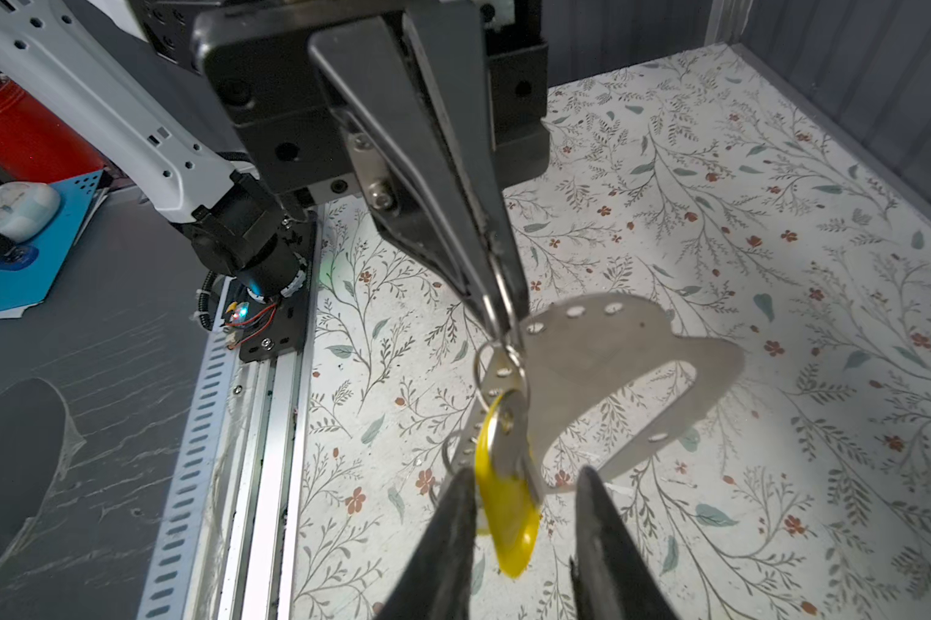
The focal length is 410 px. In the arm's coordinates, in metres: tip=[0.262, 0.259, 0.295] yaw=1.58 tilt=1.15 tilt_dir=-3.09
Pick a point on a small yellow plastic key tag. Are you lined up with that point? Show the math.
Small yellow plastic key tag: at (521, 507)
Going straight down, the gripper lands at: (526, 498)
Gap right in the image: about -0.001 m
Gap up in the image: about -0.001 m
Image right, in the arm's axes = (cos(yaw), sin(yaw)) = (cos(1.58), sin(1.58)) = (-0.009, 1.000)
Image up, in the arm's axes = (-sin(yaw), cos(yaw)) = (-1.000, -0.009)
Move = gap right * image right + gap up * image up = -0.001 * (-0.009, 1.000) + (-0.001) * (-1.000, -0.009) = (0.001, -0.001) m
New position = tip + move = (0.262, 0.259) + (0.001, -0.001) = (0.263, 0.258) m
Length of the move = sqrt(0.001^2 + (-0.001)^2) = 0.001 m
Lined up (within 0.02 m)? 0.001 < 0.02, so yes
